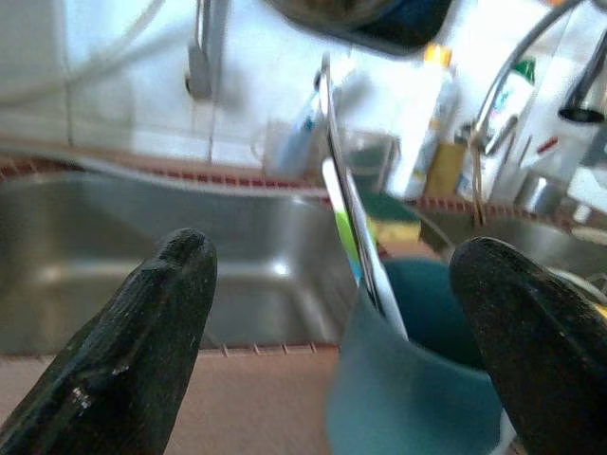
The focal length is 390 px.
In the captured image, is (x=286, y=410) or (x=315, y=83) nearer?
(x=286, y=410)

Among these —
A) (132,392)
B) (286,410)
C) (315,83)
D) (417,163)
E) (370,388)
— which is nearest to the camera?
(132,392)

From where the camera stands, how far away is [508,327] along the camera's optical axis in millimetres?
78

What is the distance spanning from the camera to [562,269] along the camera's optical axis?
26.92 inches

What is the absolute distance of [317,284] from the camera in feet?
1.76

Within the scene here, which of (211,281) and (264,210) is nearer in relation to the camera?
(211,281)

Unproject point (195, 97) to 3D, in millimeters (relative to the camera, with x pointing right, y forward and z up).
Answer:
(-142, 479, 161)

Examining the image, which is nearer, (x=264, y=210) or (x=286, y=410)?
(x=286, y=410)

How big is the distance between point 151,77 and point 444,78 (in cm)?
40.5

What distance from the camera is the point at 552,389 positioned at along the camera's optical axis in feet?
0.22

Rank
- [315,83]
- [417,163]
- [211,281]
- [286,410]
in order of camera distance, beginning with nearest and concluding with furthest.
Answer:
[211,281]
[286,410]
[315,83]
[417,163]

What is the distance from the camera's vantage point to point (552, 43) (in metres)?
0.66

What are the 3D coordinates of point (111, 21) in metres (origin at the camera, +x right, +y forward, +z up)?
(-0.247, 0.475, 0.255)

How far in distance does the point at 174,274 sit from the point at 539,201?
797 millimetres

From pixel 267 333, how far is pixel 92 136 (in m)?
0.36

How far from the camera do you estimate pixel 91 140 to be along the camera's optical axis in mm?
526

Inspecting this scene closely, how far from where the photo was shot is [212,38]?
1.691ft

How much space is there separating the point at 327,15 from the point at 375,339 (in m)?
0.47

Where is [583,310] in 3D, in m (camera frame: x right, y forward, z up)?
(0.049, 0.068, -0.015)

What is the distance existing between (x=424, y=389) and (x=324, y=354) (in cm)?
12.5

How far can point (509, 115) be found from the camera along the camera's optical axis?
0.64 meters

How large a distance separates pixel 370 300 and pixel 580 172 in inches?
29.08

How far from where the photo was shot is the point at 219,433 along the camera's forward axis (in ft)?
0.60
